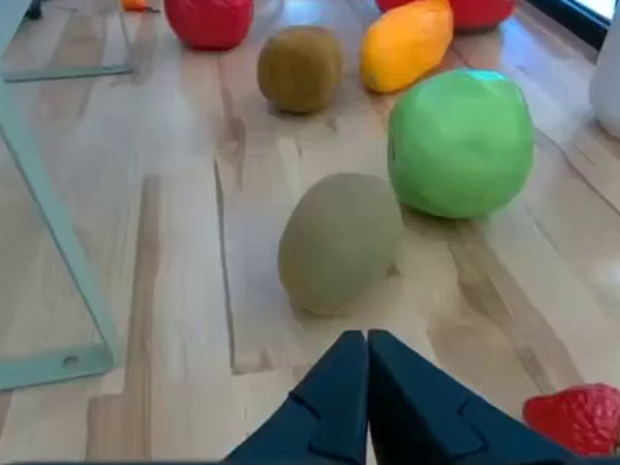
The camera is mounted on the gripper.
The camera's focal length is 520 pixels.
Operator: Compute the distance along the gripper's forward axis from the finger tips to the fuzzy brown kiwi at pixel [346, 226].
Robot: 4.5 in
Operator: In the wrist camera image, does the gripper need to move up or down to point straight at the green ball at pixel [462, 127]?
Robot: Up
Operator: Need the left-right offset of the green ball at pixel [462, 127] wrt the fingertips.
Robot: Right: 2.1 in
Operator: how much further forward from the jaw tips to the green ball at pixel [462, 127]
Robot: 6.1 in
